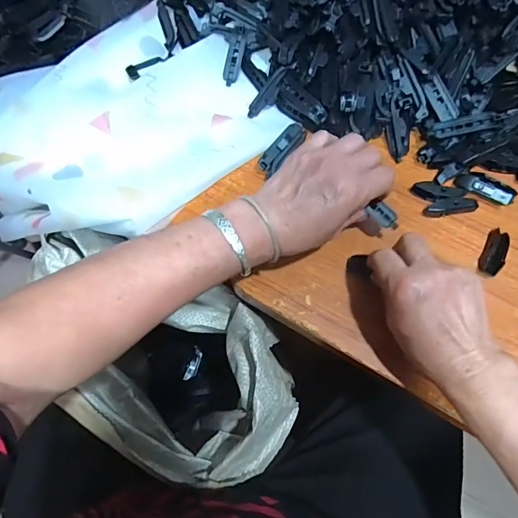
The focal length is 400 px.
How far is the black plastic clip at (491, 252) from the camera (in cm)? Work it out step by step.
Opposite edges: (503, 232), (485, 276)
Actual span ≈ 4.8 cm
Span in pixels = √((503 − 485)² + (276 − 232)²) = 48 px
Distance = focal length × actual span ÷ span in pixels = 400 × 4.8 ÷ 48 = 40.0 cm
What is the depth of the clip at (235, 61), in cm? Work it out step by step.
Opposite edges: (240, 30), (229, 86)
Actual span ≈ 7.1 cm
Span in pixels = √((240 − 229)² + (86 − 30)²) = 57 px
Distance = focal length × actual span ÷ span in pixels = 400 × 7.1 ÷ 57 = 49.8 cm
